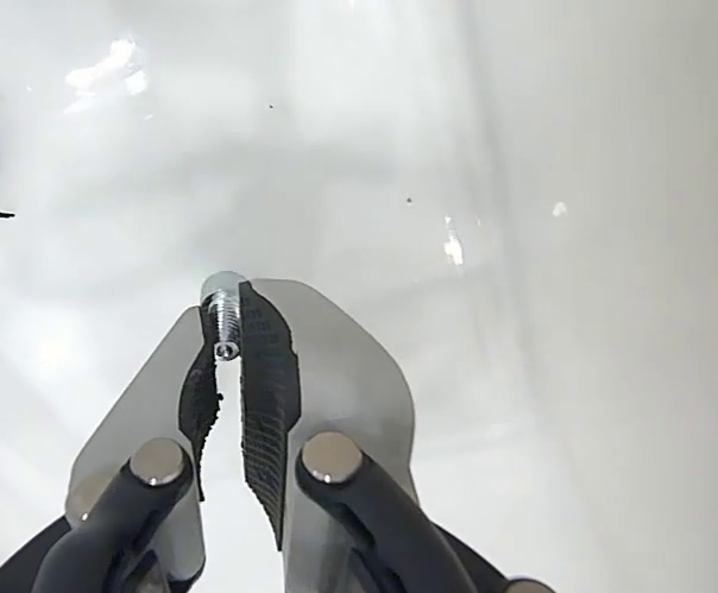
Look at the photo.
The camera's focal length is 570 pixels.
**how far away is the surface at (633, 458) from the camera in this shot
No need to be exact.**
18 centimeters

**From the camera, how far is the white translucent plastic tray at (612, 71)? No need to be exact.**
11 centimeters

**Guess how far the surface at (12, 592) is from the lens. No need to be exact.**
7 centimeters

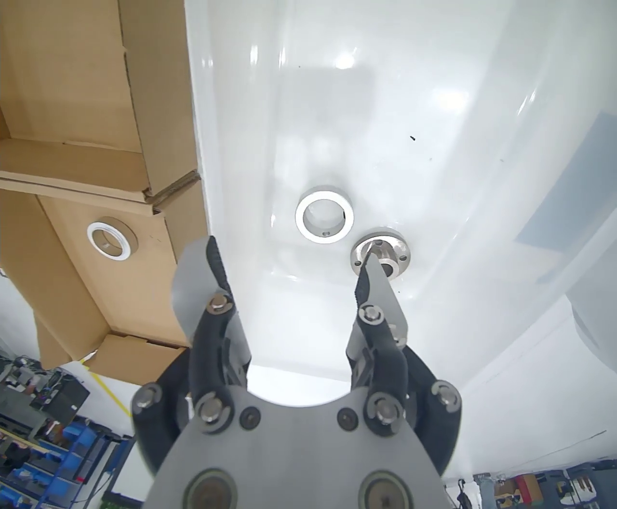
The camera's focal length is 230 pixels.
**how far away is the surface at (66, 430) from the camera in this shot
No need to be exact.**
355 centimeters

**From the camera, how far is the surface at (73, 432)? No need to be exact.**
361 centimeters

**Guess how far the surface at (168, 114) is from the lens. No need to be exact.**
14 centimeters

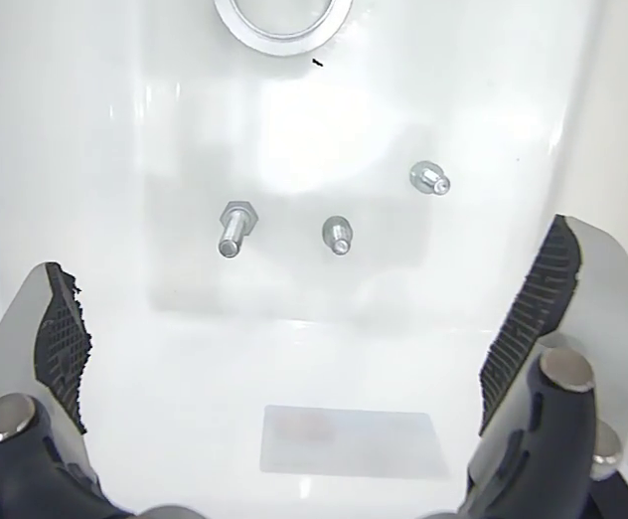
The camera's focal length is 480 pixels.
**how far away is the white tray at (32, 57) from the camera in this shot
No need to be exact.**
17 centimeters

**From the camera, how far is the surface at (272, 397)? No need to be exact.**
23 centimeters

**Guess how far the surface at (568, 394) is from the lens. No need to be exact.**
8 centimeters

